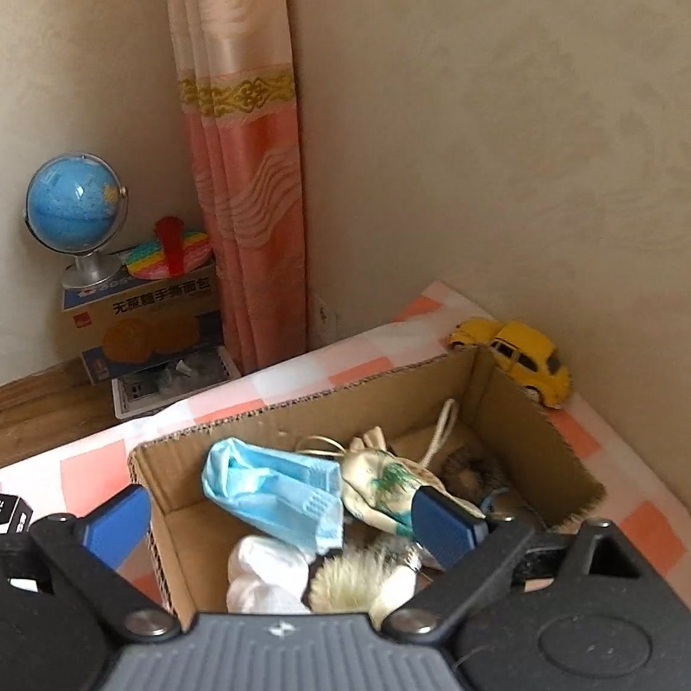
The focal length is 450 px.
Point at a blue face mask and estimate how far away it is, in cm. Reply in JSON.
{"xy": [287, 495], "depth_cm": 21.1}
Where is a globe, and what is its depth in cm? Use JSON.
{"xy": [77, 201], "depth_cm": 73.5}
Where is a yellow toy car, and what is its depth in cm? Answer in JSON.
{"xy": [525, 353], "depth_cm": 31.6}
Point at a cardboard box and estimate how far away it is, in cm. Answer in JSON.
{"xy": [130, 324], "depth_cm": 90.1}
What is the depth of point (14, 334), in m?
1.026
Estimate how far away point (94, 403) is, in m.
1.133
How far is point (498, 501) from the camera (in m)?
0.259
